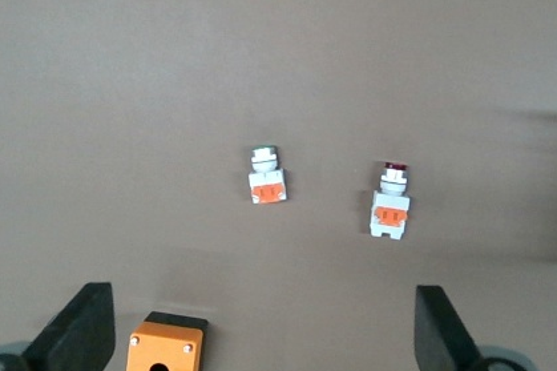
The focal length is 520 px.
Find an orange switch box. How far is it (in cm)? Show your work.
Location: (166, 346)
Endpoints: (128, 356), (199, 366)
Size in pixels = sqrt((199 - 128)^2 + (366 - 356)^2) = 72 px
True size ≈ 7.6 cm
Distance from the camera = focal length * true size / size in pixels = 520 * 7.6 / 72 = 54.9 cm
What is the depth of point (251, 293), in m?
0.599
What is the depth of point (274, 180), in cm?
57.1
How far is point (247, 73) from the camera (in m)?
0.595
